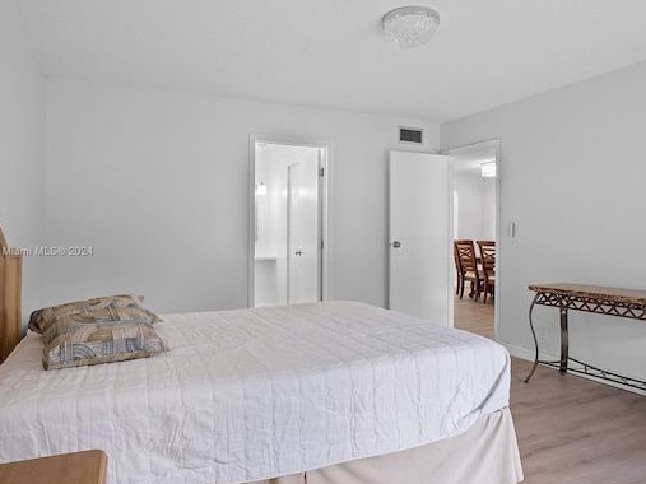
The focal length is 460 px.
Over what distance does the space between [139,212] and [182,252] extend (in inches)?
19.3

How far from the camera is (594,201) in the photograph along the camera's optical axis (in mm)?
3581

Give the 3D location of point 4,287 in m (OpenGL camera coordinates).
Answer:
(-1.50, -0.21, -2.22)

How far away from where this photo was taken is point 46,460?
3.67 feet

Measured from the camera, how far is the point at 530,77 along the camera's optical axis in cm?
359

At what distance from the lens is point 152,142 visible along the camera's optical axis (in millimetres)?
3975

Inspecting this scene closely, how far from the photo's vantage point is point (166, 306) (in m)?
4.01

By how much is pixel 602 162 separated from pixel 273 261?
4.42 metres

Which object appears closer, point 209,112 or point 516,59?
point 516,59

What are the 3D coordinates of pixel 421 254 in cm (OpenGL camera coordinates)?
(106, -13, -491)

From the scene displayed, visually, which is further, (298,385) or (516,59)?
(516,59)

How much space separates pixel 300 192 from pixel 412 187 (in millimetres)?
1281

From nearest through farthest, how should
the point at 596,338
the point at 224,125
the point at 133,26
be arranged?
the point at 133,26 < the point at 596,338 < the point at 224,125

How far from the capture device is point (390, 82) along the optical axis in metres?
3.78

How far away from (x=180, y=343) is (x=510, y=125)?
3618 millimetres

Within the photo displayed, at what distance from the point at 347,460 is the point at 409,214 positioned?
343 centimetres

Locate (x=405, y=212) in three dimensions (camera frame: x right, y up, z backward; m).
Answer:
(0.87, 0.31, -4.83)

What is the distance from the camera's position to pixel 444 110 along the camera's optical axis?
15.1ft

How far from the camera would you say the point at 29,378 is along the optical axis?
1597mm

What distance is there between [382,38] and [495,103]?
189 cm

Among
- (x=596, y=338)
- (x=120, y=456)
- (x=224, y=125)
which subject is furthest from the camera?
(x=224, y=125)

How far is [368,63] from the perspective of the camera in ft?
11.0

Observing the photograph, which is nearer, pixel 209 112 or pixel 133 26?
pixel 133 26
